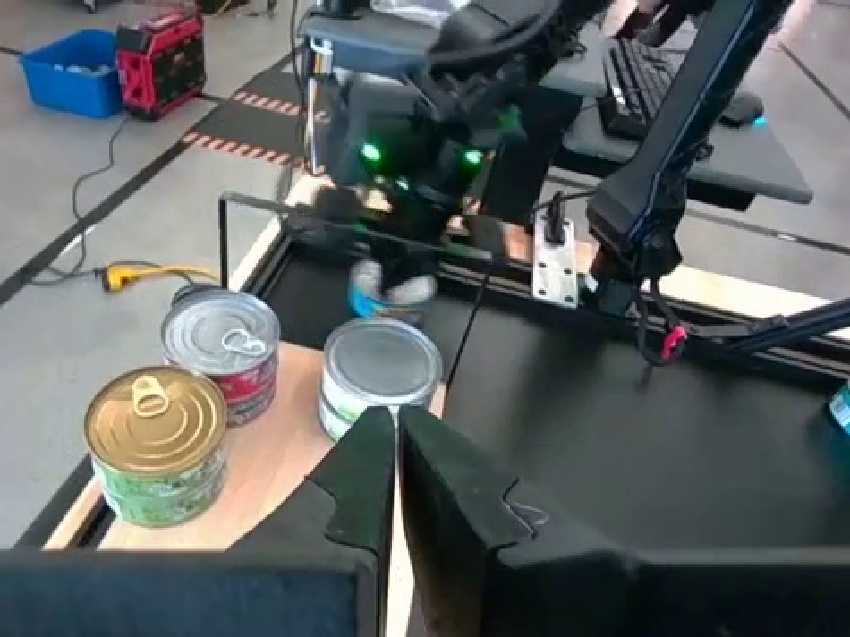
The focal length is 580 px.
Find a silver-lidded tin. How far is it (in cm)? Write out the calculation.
Location: (221, 322)
Edges: (185, 297), (274, 394)
Size in pixels = √((274 - 185)² + (394 - 297)²) = 132 px
Physical size ≈ 10.1 cm
Distance from the camera = focal length · physical size / size in pixels = 580 · 10.1 / 132 = 44.4 cm
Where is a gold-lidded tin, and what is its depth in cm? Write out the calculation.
Location: (156, 412)
Edges: (155, 367), (155, 526)
Size in pixels = 526 - 367 = 159 px
Physical size ≈ 10.1 cm
Distance from the camera = focal length · physical size / size in pixels = 580 · 10.1 / 159 = 36.8 cm
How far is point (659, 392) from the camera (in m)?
0.57
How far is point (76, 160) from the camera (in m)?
2.29
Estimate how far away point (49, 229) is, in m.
1.95
